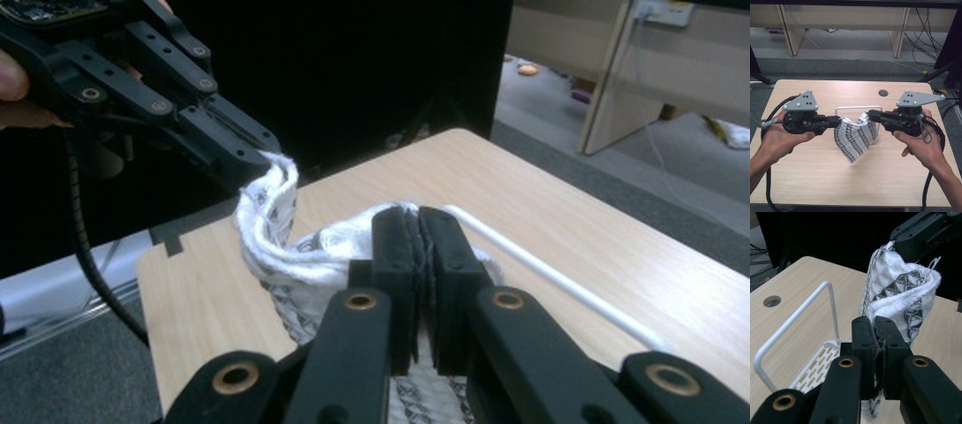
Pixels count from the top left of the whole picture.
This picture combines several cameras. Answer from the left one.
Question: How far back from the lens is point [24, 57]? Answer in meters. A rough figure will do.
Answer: The depth is 0.14 meters.

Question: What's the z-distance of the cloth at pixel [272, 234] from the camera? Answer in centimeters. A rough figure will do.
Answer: Close to 13 centimeters.

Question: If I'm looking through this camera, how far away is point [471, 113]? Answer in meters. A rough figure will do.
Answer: About 1.60 meters from the camera.

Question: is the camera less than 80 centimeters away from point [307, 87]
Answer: Nope.

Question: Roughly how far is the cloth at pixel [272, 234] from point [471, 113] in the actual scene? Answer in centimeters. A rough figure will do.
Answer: Around 158 centimeters.

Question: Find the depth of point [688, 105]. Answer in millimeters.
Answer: 1385 millimeters.

